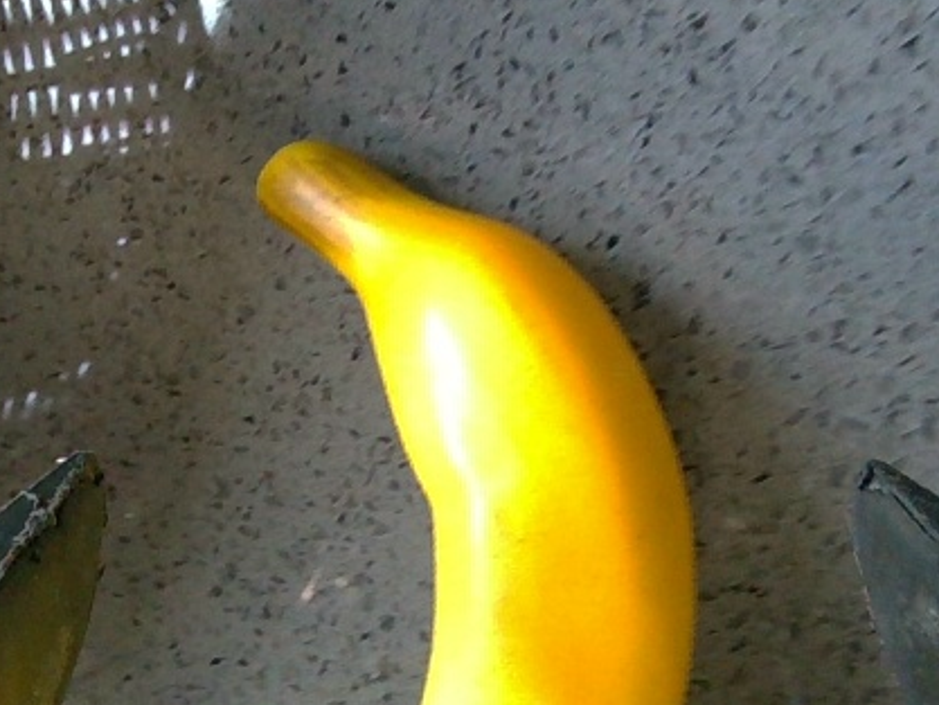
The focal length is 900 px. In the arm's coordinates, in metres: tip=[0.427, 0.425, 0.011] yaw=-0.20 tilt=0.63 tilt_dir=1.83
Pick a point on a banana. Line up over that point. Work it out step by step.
Banana: at (521, 395)
Where the gripper would land: (511, 454)
Error right in the image ≈ 0.002 m
Error up in the image ≈ 0.007 m
Image right, in the arm's axes = (cos(yaw), sin(yaw)) = (cos(-0.20), sin(-0.20)) = (0.980, -0.199)
Image up, in the arm's axes = (-sin(yaw), cos(yaw)) = (0.199, 0.980)
Move = error right * image right + error up * image up = 0.002 * (0.980, -0.199) + 0.007 * (0.199, 0.980) = (0.003, 0.006) m
Goal = tip + move = (0.427, 0.425) + (0.003, 0.006) = (0.430, 0.431) m
Distance to move = sqrt(0.003^2 + 0.006^2) = 0.007 m
Already lined up (within 0.02 m)? 0.007 < 0.02, so yes
